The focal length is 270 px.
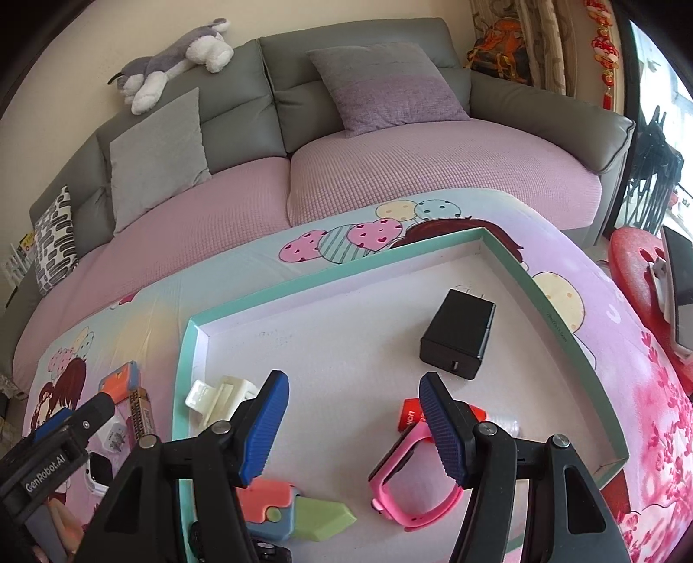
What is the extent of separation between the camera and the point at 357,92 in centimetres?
57.0

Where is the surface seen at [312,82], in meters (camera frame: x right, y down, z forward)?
(-0.132, -0.759, 0.660)

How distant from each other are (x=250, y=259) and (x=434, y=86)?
2.526 ft

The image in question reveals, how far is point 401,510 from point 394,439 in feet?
0.156

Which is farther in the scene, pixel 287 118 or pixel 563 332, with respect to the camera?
pixel 287 118

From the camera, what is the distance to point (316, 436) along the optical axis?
16.3cm

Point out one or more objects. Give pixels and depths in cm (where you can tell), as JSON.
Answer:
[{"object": "pink watch case", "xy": [409, 490], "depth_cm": 12.9}, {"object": "green blade", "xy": [299, 511], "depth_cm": 12.0}, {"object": "teal-rimmed tray", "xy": [277, 288], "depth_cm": 22.1}, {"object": "black charger", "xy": [459, 340], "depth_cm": 15.5}, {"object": "red stool", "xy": [641, 269]}]

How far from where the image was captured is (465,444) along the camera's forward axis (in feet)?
0.223

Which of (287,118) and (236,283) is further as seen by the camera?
(287,118)

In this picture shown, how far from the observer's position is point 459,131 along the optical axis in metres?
0.540

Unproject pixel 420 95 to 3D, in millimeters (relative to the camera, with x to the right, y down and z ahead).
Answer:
(204, -618, 582)

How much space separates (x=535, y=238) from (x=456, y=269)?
0.115 meters

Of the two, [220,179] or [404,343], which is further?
[220,179]

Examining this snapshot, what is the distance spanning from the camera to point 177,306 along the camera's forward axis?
0.283 m

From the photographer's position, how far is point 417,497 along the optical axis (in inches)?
4.94

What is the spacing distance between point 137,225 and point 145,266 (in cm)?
32.1

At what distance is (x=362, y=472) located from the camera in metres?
0.142

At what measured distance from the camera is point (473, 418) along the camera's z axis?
0.079 m
